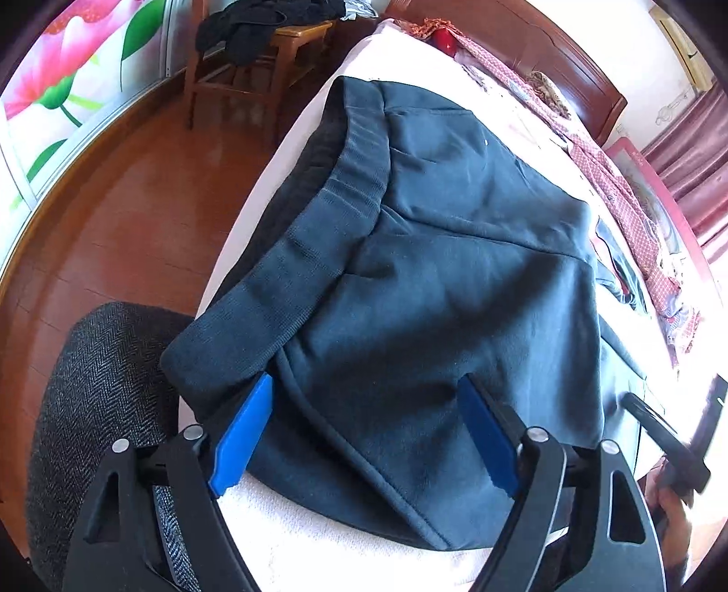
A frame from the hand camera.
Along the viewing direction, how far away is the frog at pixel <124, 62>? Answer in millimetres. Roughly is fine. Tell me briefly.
I can't find the frog in this picture.

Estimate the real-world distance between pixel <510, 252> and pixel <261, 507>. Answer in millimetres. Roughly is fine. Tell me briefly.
Measured point to point, pixel <510, 252> and pixel <261, 507> are 208 mm apart.

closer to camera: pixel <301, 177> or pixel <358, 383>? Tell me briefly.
Between pixel <301, 177> and pixel <358, 383>, the one closer to the camera is pixel <358, 383>.

